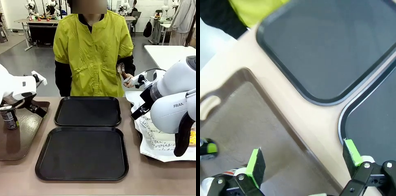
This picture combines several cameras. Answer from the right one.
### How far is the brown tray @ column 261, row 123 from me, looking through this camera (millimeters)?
286 mm.

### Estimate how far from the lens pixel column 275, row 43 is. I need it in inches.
12.3 in.

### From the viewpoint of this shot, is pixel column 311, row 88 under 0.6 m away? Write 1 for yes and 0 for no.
1

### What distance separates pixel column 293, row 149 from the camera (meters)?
0.266 m.

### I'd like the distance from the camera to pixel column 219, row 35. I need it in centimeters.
127.1 cm.

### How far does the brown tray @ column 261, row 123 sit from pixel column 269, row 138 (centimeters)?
3.4 cm.

